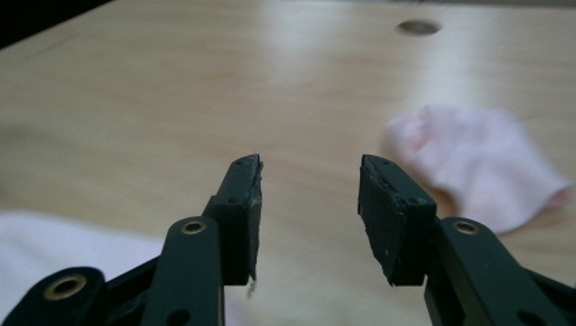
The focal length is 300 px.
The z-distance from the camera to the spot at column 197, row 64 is 0.328m.
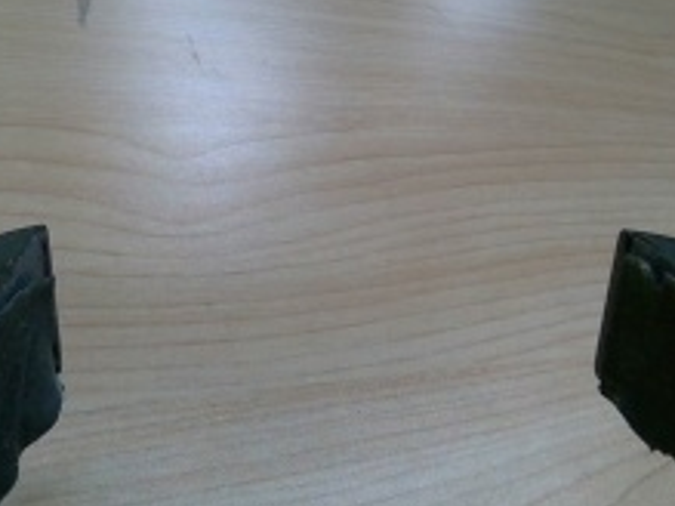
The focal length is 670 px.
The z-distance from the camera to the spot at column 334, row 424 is 0.136m.
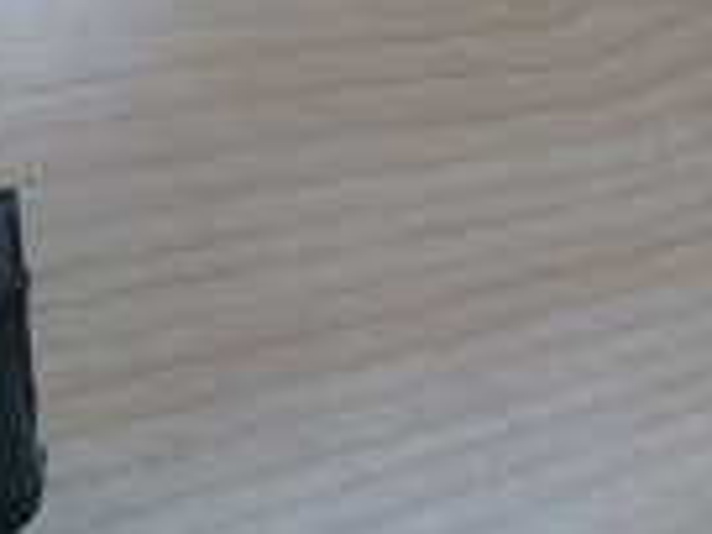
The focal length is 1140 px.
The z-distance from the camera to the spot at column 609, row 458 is 0.143m.
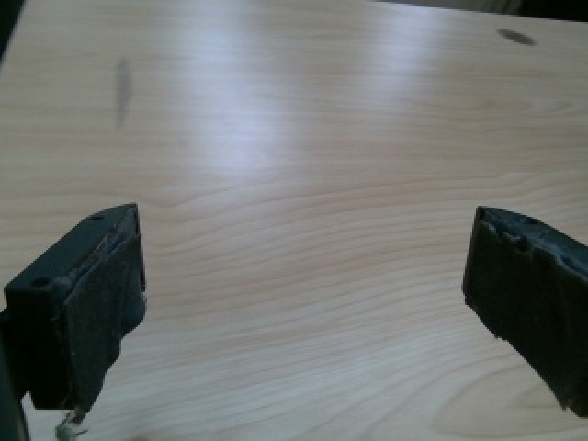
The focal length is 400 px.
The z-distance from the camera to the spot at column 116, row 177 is 0.193m.
